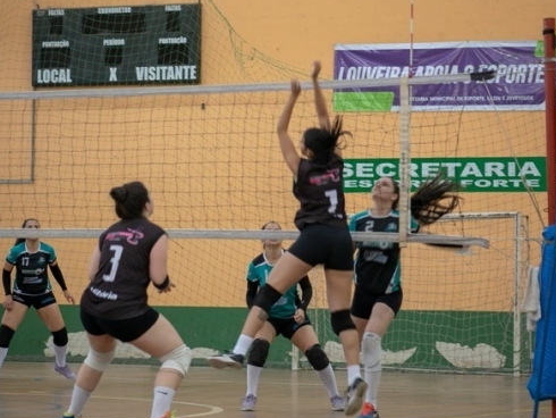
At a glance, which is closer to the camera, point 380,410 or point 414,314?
point 380,410

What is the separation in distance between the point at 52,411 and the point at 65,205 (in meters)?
9.19

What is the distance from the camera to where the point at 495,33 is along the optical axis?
1886 cm

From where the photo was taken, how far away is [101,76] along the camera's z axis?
20169mm

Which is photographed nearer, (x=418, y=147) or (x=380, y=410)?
(x=380, y=410)

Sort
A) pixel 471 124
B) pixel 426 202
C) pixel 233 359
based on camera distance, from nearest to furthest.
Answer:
pixel 233 359, pixel 426 202, pixel 471 124

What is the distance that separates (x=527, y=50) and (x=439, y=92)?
1539 millimetres

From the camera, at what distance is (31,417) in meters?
10.7

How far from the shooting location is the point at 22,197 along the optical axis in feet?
67.1

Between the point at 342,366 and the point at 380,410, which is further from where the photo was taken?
the point at 342,366

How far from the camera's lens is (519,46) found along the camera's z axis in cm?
1879

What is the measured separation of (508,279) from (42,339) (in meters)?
8.36

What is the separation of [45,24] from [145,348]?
42.2 ft

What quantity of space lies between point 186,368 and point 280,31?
11.7m

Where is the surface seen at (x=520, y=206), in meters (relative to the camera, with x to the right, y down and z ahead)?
(3.92, -0.05, 18.88)

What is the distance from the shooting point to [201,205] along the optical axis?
19.3 meters

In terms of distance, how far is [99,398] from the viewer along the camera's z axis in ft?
43.7

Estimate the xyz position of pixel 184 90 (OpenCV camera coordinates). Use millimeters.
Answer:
(-869, -1101, 10802)

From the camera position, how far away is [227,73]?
65.0 feet

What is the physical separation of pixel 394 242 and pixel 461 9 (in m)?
9.64

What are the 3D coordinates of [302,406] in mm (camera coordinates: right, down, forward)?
(260, 2102, 12471)

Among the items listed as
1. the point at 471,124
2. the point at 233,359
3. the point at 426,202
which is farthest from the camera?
the point at 471,124

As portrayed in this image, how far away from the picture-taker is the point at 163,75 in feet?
65.5
